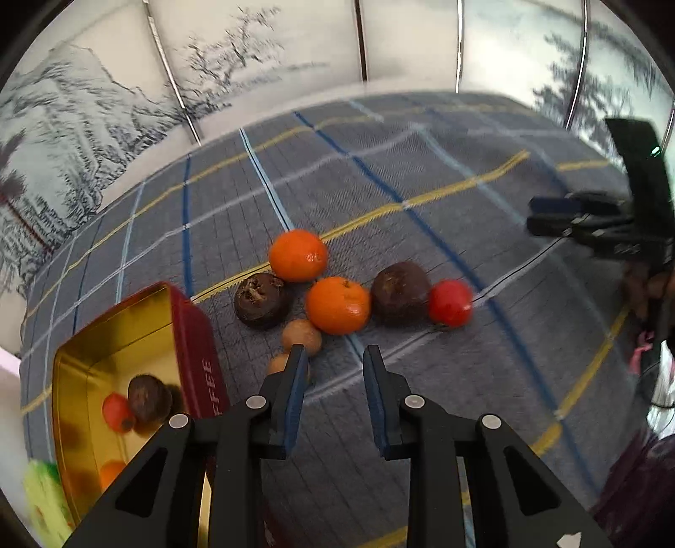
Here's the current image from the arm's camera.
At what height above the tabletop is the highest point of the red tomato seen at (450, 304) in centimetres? 2.6
